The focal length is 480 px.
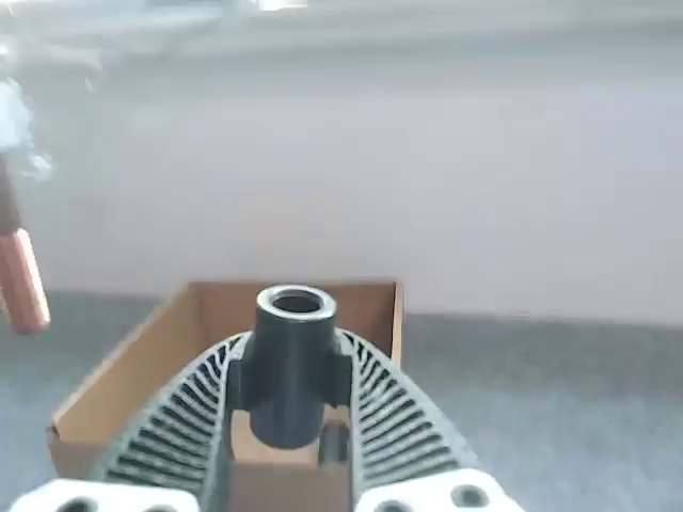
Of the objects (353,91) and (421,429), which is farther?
(353,91)

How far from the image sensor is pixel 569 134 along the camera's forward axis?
0.39m

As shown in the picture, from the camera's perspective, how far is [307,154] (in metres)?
0.43

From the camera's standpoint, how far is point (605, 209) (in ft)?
1.31

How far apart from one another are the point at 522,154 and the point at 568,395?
0.19 m

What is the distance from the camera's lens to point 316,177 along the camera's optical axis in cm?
44.2

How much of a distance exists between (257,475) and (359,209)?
0.859 feet

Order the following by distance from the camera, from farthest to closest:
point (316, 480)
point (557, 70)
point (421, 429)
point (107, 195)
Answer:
point (107, 195), point (557, 70), point (316, 480), point (421, 429)

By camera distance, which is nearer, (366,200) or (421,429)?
(421,429)

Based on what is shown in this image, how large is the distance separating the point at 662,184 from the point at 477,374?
0.21 m

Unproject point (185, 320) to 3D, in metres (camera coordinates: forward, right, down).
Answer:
(0.403, -0.124, 0.060)

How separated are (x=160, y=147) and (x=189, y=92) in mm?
61

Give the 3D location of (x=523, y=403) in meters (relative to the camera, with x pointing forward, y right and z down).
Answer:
(0.328, 0.127, 0.105)

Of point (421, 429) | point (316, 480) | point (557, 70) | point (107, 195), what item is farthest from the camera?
point (107, 195)

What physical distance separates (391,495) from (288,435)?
4.5 cm

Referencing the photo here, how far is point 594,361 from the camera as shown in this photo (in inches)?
14.39

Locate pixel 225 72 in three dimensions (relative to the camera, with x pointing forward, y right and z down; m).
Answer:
(0.423, -0.095, -0.153)

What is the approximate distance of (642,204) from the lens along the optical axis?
1.283ft

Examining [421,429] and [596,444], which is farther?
[596,444]

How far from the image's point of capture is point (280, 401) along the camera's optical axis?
0.11 metres

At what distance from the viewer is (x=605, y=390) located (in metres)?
0.33

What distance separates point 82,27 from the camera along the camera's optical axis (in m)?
0.43

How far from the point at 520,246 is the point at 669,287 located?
0.410 feet
